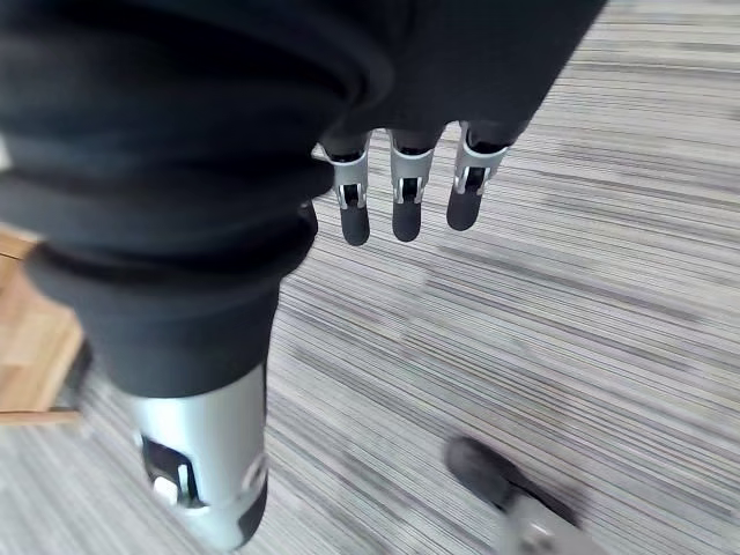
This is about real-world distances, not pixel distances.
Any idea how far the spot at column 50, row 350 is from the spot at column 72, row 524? 368 mm
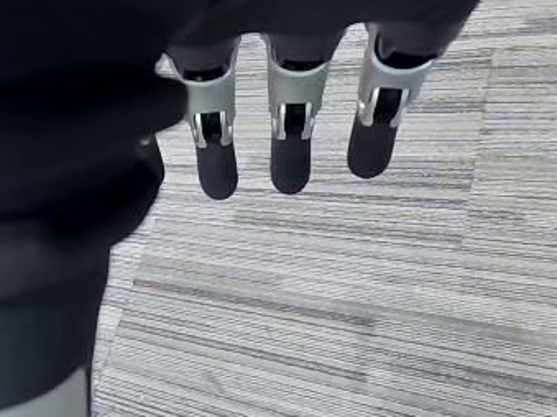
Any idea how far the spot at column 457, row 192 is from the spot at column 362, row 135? 463 mm
